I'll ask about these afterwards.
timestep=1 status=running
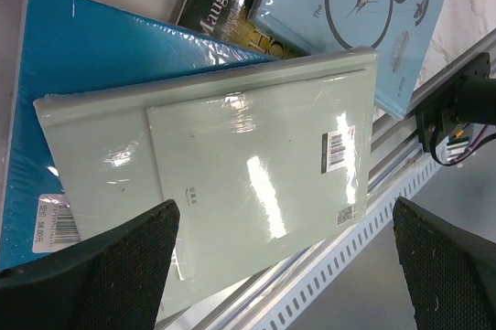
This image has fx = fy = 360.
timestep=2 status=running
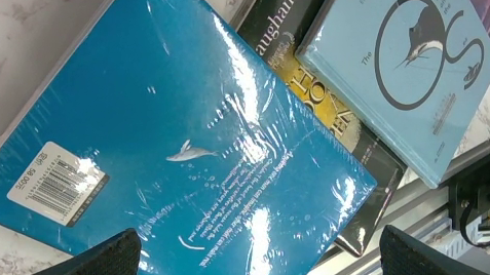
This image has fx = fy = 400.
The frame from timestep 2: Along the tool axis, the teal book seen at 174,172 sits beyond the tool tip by 6.9 centimetres.
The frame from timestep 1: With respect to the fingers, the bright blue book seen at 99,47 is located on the left.
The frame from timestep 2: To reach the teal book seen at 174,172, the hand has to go left.
